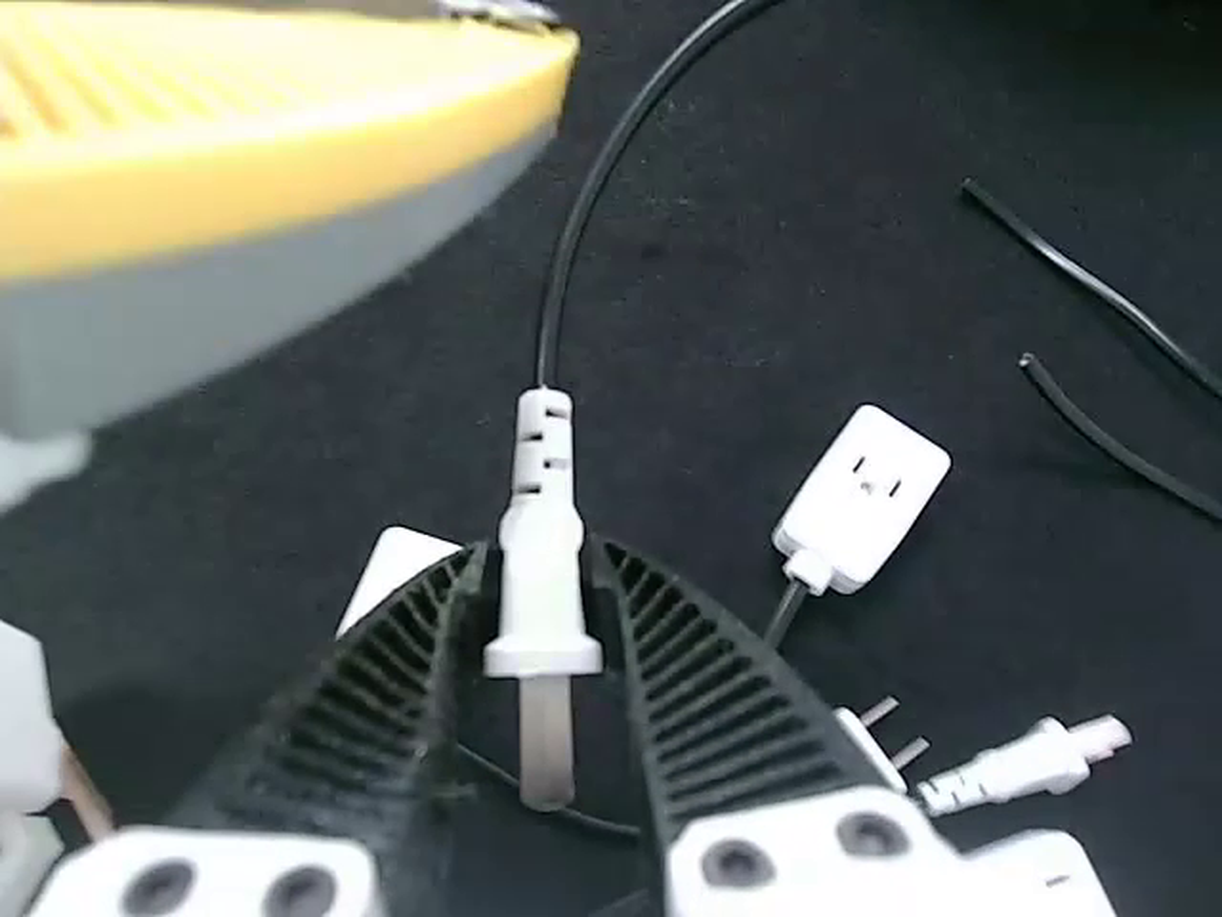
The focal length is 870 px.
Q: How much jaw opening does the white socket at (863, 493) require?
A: 3.0 centimetres
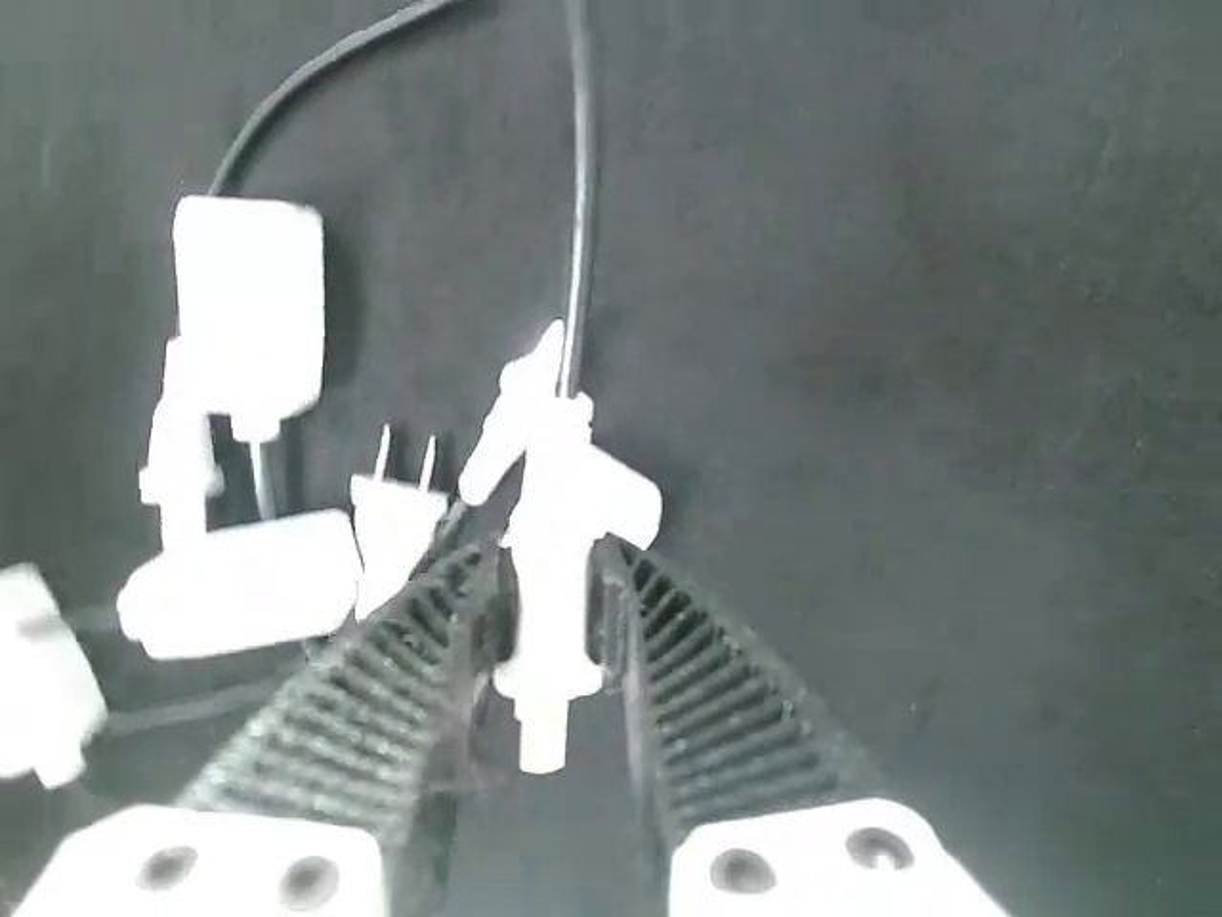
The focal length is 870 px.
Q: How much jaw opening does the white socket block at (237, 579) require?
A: 3.0 centimetres
